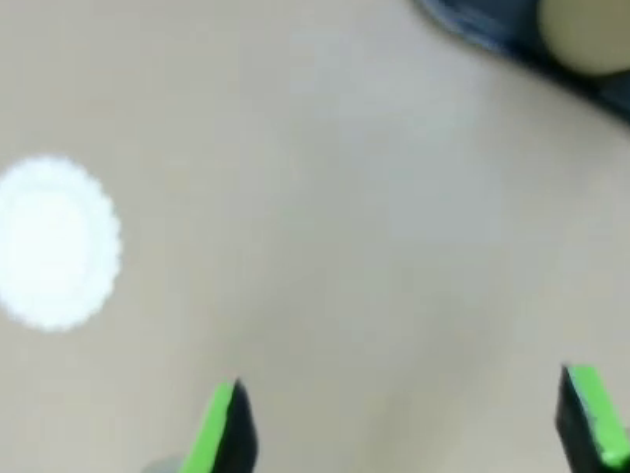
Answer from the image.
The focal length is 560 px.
1. please estimate depth for pixel [511, 139]
301 mm
2. Calculate the distance from pixel [227, 84] to pixel [436, 126].
117 mm
3. What depth would a depth sensor at the camera report for pixel [329, 285]?
312 mm
4. Tell me the distance between the camera and pixel [213, 198].
310 mm
